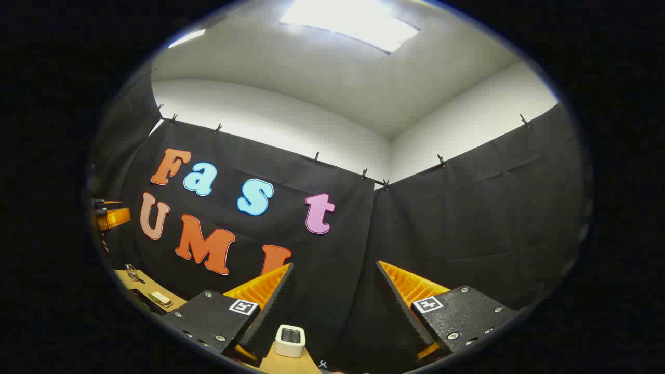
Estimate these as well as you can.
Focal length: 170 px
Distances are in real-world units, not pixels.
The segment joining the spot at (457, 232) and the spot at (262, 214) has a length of 38 inches.
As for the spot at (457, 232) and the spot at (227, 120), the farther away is the spot at (227, 120).
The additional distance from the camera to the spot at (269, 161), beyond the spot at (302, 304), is 11 inches.
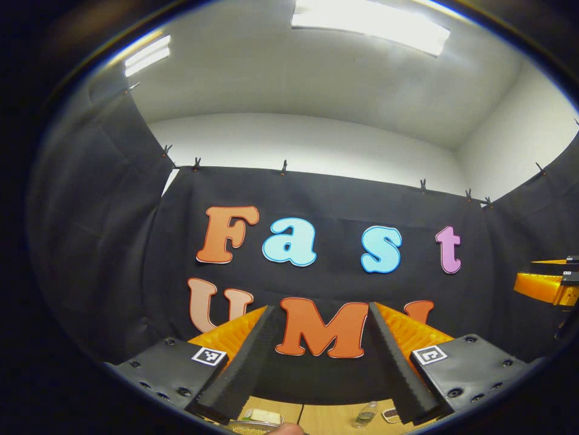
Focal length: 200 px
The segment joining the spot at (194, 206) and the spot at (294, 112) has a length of 64 inches.
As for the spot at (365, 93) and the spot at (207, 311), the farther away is the spot at (365, 93).
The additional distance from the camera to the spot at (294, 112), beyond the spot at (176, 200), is 36 inches.
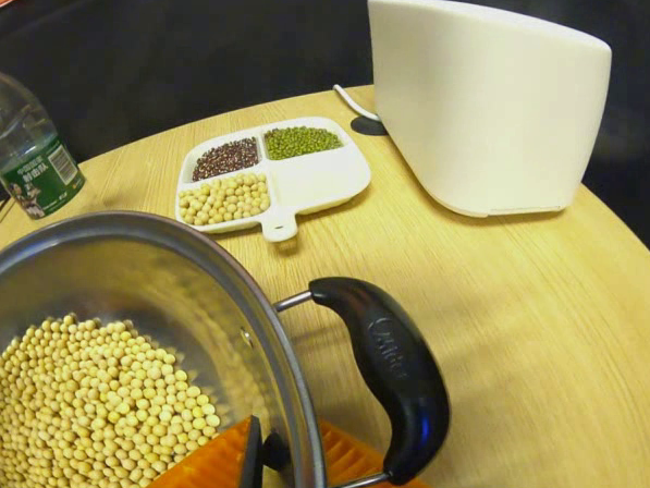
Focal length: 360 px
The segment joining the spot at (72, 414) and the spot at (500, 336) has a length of 10 inches.
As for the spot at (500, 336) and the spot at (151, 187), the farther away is the spot at (151, 187).
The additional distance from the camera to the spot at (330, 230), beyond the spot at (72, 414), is 4 inches.
